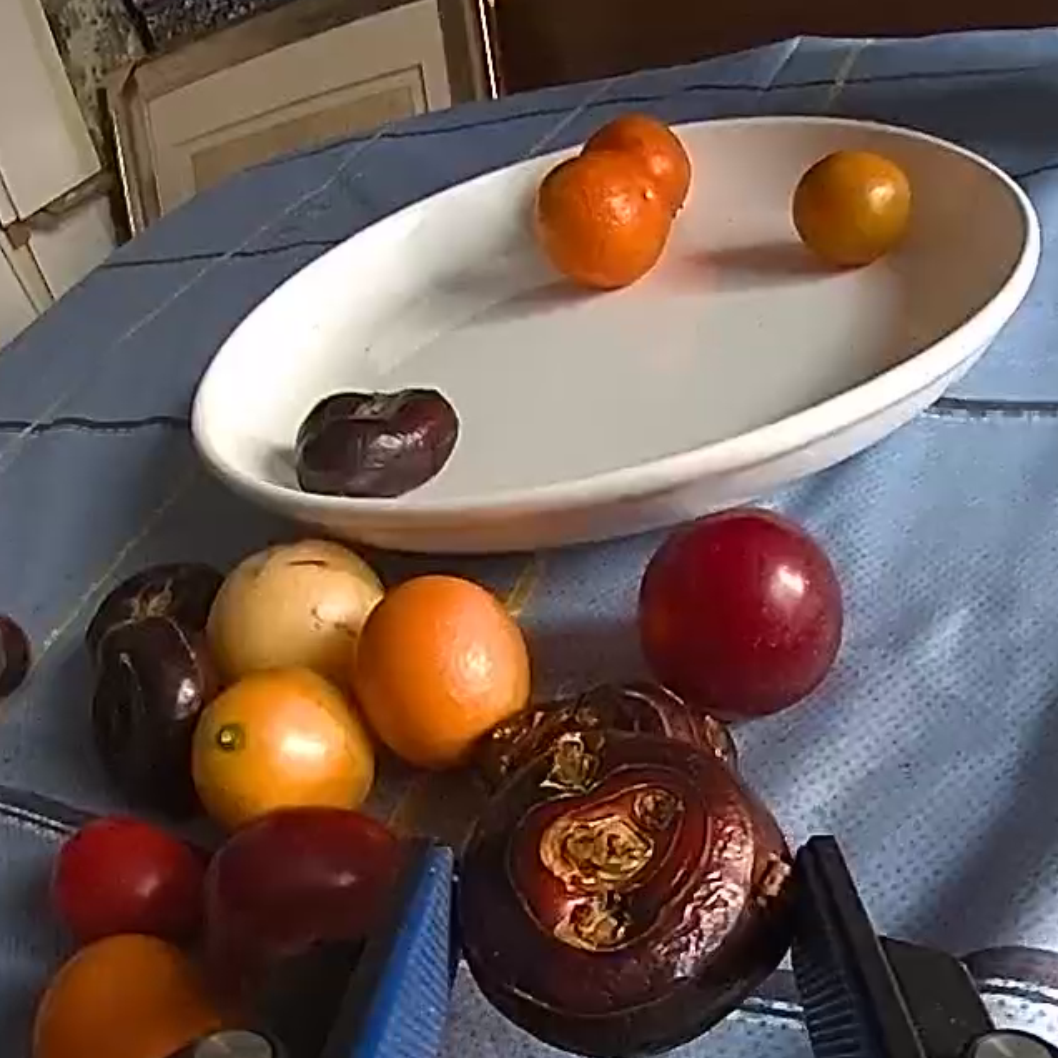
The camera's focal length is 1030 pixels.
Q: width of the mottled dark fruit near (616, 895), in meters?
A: 0.039 meters
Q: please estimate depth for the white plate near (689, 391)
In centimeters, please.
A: 28.3 centimeters
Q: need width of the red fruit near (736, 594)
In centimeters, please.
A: 3.7 centimeters
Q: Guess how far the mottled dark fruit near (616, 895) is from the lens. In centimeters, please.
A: 11.2 centimeters
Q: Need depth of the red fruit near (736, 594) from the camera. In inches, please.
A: 7.1 inches
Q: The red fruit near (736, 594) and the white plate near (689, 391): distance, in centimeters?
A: 11.7 centimeters
